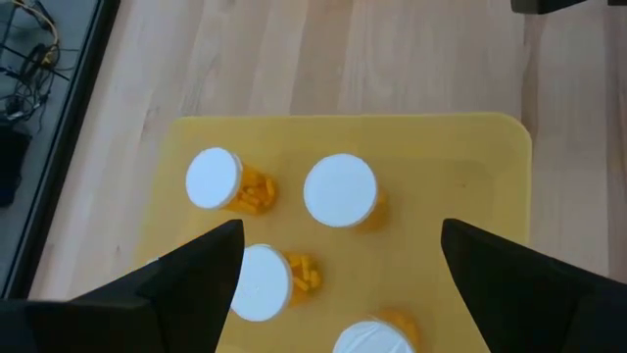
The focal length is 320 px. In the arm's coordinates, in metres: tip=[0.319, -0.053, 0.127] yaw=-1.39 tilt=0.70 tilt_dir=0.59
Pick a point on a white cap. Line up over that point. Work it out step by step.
White cap: pixel (340, 181)
Going straight down, the gripper lands at: (390, 254)
Error right in the image ≈ -0.018 m
Error up in the image ≈ 0.039 m
Image right, in the arm's axes = (cos(yaw), sin(yaw)) = (cos(-1.39), sin(-1.39)) = (0.180, -0.984)
Image up, in the arm's axes = (-sin(yaw), cos(yaw)) = (0.984, 0.180)
Move = error right · image right + error up · image up = -0.018 · (0.180, -0.984) + 0.039 · (0.984, 0.180) = (0.035, 0.025) m
New position = tip + move = (0.319, -0.053) + (0.035, 0.025) = (0.354, -0.028) m
Length of the move = √(0.035² + 0.025²) = 0.043 m
Lined up before the move (within 0.02 m)? 0.043 ≥ 0.02, so no
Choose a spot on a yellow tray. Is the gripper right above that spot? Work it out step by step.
Yellow tray: pixel (449, 161)
Going straight down, the gripper lands at: (390, 254)
Error right in the image ≈ 0.048 m
Error up in the image ≈ 0.066 m
Image right, in the arm's axes = (cos(yaw), sin(yaw)) = (cos(-1.39), sin(-1.39)) = (0.180, -0.984)
Image up, in the arm's axes = (-sin(yaw), cos(yaw)) = (0.984, 0.180)
Move = error right · image right + error up · image up = 0.048 · (0.180, -0.984) + 0.066 · (0.984, 0.180) = (0.074, -0.035) m
New position = tip + move = (0.319, -0.053) + (0.074, -0.035) = (0.393, -0.088) m
Length of the move = √(0.074² + (-0.035)²) = 0.082 m
Lined up (within 0.02 m)? 0.082 ≥ 0.02, so no
